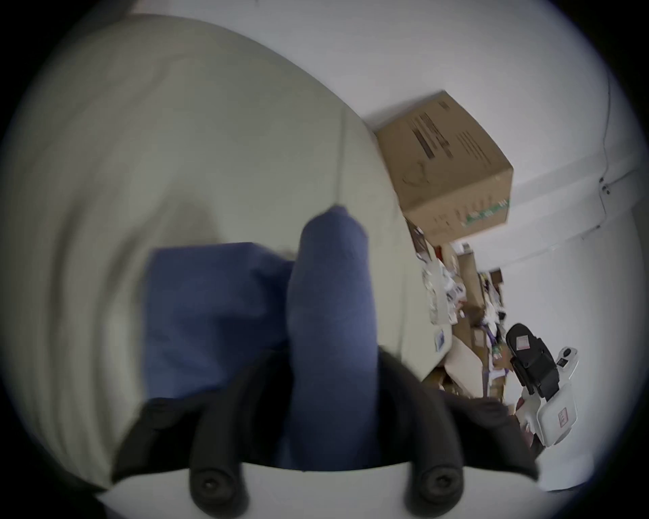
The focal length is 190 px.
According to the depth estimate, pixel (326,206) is 338 millimetres from the camera.
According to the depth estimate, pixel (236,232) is 200 millimetres from the camera.
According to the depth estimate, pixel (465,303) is 1249 millimetres from the camera.
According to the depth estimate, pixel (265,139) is 275 millimetres from the camera.
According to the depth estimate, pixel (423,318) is 565 millimetres from the camera.
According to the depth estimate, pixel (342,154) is 471 millimetres from the camera.
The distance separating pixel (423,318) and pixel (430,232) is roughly 493 millimetres.
